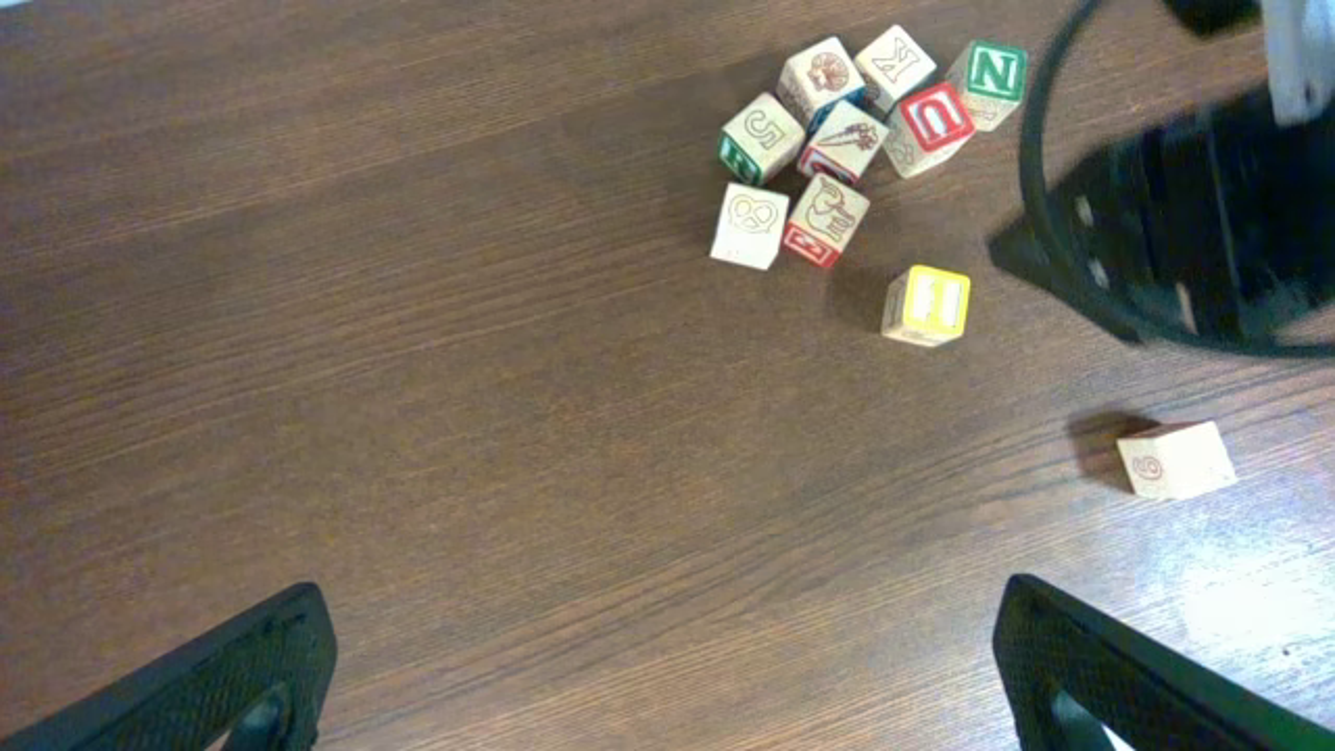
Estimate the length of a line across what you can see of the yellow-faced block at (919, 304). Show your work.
Actual size: about 3.7 cm
Opposite edges: (886, 299), (964, 313)
Size in the image = sqrt((964 - 886)^2 + (313 - 299)^2) = 79 px
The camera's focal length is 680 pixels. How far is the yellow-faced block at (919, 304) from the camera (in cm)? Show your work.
Depth = focal length * actual size / size in the image = 680 * 3.7 / 79 = 31.8 cm
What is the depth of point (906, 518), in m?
0.338
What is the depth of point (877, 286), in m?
0.355
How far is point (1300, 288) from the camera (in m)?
0.190
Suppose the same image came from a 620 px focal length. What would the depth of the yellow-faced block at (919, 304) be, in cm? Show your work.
Depth = focal length * actual size / size in the image = 620 * 3.7 / 79 = 29.0 cm
